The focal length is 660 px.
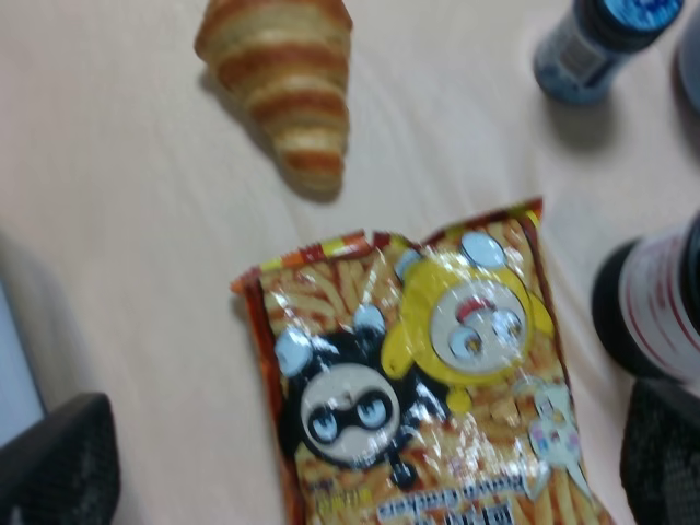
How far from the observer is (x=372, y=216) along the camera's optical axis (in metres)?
0.378

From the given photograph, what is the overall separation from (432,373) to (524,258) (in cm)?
7.3

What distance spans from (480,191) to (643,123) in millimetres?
110

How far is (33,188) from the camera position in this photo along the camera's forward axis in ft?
1.200

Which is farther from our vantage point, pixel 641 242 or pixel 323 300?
pixel 641 242

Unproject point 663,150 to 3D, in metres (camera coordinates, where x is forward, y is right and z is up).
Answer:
(0.400, 0.185, 0.067)

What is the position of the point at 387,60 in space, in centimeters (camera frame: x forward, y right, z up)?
(39.8, 2.1, 12.0)

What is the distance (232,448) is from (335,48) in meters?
0.218

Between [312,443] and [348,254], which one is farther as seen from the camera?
[348,254]

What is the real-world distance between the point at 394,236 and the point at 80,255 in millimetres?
169

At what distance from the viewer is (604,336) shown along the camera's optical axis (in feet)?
1.204

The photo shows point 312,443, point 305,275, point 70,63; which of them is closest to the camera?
point 312,443

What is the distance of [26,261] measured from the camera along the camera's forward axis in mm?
358

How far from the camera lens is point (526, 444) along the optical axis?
0.303 m

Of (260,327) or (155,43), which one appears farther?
(155,43)

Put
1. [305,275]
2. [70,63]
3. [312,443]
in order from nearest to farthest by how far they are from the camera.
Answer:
1. [312,443]
2. [305,275]
3. [70,63]

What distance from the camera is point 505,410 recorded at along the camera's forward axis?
0.308 meters

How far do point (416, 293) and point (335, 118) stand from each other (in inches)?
4.13

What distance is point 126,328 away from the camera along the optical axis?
1.164 feet

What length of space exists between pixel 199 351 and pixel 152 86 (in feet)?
0.504

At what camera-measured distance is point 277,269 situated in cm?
33.8

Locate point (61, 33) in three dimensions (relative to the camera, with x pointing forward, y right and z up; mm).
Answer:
(385, -166, 131)

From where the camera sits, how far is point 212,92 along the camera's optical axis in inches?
15.15
